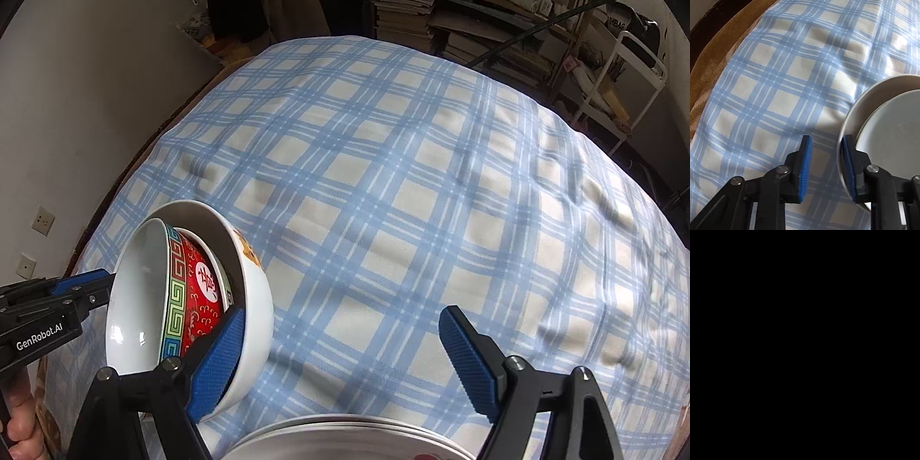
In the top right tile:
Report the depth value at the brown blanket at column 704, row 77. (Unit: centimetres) That's 27.6 cm.
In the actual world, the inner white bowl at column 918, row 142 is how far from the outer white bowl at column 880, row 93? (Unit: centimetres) 5.6 cm or so.
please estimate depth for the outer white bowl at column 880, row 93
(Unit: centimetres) Close to 11.9 cm.
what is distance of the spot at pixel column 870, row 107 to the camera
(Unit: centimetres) I'd estimate 12.3 cm.
